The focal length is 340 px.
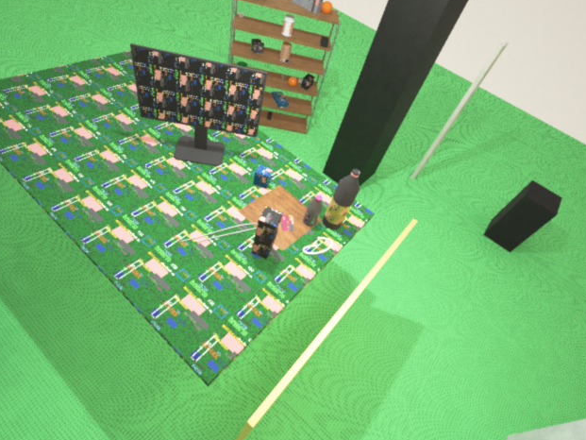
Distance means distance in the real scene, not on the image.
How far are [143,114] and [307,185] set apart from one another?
0.784m

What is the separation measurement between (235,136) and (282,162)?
0.289 metres

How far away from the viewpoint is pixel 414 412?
1.765 meters

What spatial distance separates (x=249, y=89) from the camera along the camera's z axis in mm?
1374

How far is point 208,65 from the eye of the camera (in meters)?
1.298

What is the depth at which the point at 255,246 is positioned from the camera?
4.226 feet

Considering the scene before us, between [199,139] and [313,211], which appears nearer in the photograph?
[313,211]

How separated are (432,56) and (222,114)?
1419 mm

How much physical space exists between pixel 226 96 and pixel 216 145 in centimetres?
31.5

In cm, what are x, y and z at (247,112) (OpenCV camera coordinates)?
(-19.5, -46.1, 145.7)

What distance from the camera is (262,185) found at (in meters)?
1.549

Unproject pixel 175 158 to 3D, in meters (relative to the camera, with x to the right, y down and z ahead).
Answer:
(-0.538, -0.283, 1.550)

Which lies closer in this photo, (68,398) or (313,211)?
(313,211)

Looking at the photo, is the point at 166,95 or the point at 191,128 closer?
the point at 166,95

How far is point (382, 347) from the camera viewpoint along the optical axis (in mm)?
1951

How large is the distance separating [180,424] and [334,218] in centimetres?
114.4

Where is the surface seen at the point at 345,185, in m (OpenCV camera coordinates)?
(0.205, -0.135, 1.311)

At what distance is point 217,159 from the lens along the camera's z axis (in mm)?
1602

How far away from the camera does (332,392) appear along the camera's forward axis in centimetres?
174.0

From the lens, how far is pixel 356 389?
5.820 ft

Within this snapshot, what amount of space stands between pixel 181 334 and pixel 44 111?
49.75 inches
